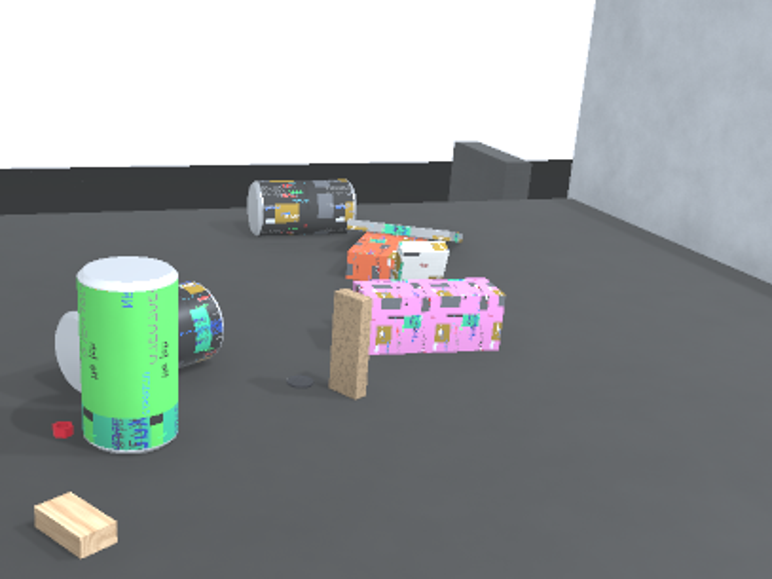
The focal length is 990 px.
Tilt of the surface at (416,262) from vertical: 18°
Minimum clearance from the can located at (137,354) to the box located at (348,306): 13.7cm
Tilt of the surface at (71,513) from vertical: 90°
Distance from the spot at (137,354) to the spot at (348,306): 18.2cm
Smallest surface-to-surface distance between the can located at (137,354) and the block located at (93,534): 7.4cm
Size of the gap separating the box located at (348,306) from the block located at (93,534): 25.4cm
